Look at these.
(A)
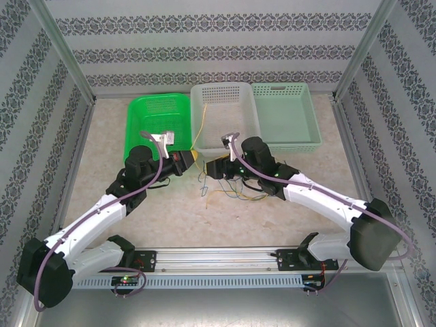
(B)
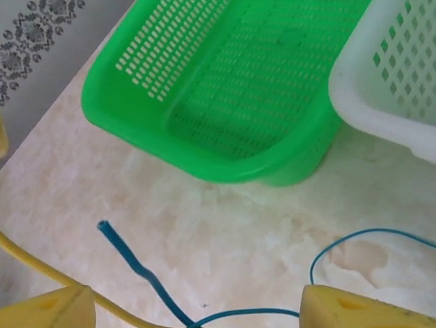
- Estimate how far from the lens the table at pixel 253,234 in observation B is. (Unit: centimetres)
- 32.0 cm.
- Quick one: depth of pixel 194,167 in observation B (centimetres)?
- 25.3 cm.
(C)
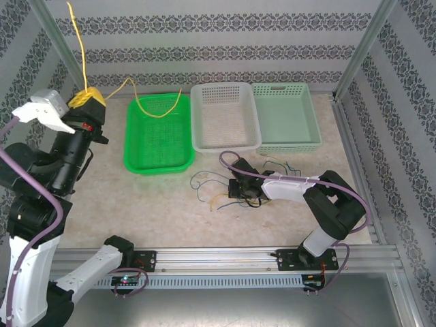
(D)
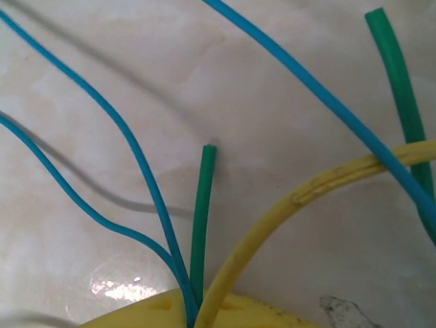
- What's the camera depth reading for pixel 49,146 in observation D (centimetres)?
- 9.8 cm.
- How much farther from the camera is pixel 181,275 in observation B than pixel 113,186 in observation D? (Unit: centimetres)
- 23.9 cm.
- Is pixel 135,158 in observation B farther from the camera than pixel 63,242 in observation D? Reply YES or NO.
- YES.
